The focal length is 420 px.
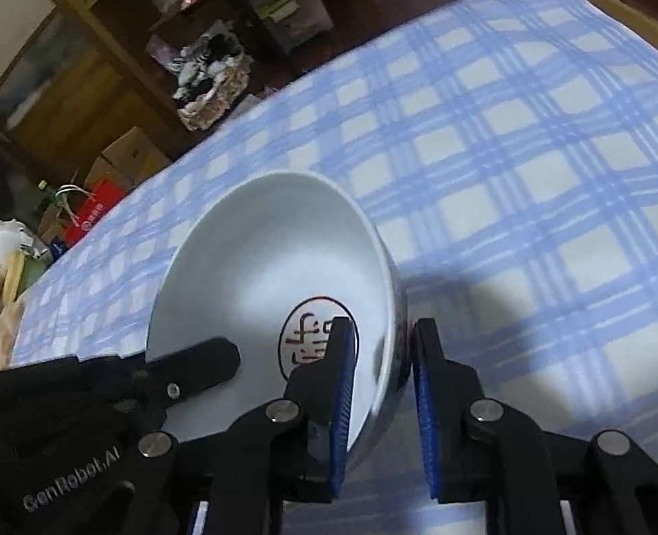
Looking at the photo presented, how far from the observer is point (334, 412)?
0.083 meters

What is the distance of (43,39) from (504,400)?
5.304 feet

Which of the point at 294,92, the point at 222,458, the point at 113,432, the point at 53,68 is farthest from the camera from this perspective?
the point at 53,68

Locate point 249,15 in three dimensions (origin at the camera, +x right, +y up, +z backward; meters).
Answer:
(-0.257, 0.731, -1.064)

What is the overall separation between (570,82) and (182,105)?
123.0cm

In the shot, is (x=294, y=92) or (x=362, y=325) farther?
(x=294, y=92)

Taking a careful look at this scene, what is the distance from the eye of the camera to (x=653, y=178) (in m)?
0.163

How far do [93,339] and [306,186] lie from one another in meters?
0.347

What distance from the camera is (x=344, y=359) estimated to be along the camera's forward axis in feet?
0.332

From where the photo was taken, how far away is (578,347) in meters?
0.151

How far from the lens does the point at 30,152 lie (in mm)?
1325

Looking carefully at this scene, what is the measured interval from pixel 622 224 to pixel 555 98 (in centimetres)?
10.0

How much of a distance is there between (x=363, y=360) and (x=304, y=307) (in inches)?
1.32

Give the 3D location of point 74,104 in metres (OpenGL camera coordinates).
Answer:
(-0.951, 0.551, -1.236)

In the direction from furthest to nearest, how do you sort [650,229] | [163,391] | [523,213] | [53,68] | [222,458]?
1. [53,68]
2. [523,213]
3. [650,229]
4. [163,391]
5. [222,458]

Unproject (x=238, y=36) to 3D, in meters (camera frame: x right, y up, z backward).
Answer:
(-0.351, 0.818, -1.322)

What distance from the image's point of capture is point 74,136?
1.328 m

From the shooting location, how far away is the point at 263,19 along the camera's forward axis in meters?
1.257

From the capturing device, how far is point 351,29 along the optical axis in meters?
1.312

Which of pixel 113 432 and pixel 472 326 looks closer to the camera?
pixel 113 432

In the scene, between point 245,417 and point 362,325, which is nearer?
point 245,417

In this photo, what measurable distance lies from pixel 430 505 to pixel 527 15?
13.83 inches

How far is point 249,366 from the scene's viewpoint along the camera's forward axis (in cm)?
16.7
